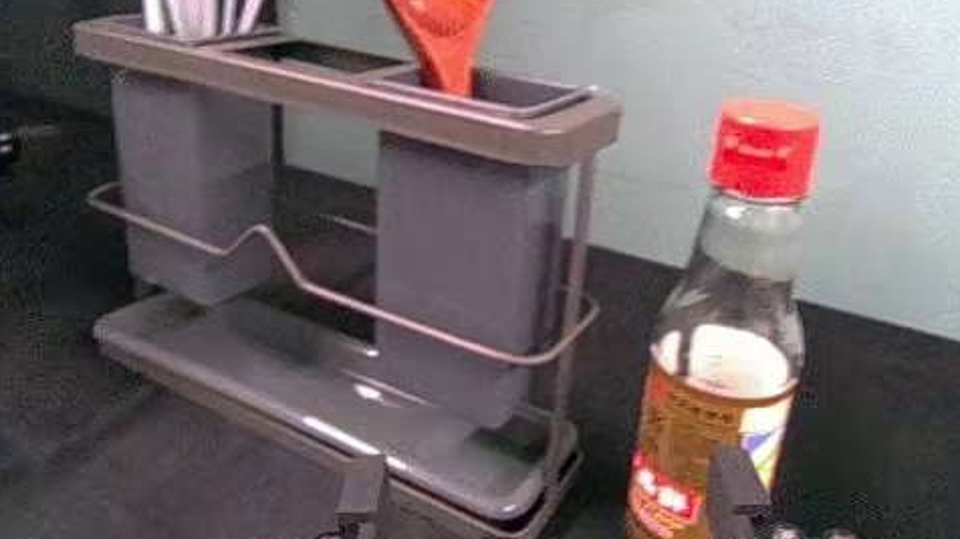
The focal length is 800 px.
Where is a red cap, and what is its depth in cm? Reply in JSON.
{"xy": [767, 140], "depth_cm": 22.5}
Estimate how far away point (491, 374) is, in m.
0.280
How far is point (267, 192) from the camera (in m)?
0.371
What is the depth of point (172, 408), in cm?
35.1
